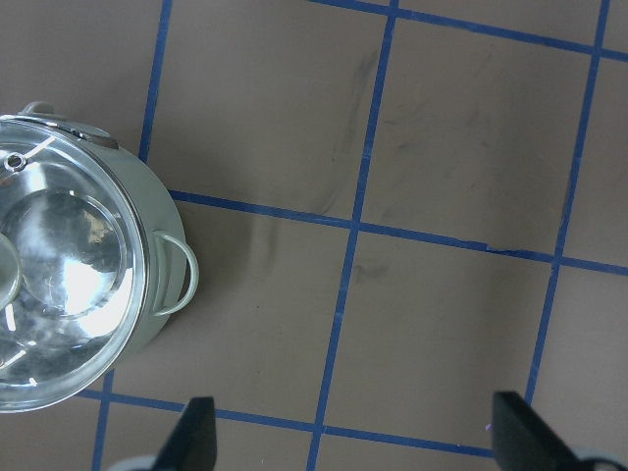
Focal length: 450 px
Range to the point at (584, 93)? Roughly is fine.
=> 20 inches
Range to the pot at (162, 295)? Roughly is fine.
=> 16 inches
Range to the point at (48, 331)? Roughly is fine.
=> 17 inches
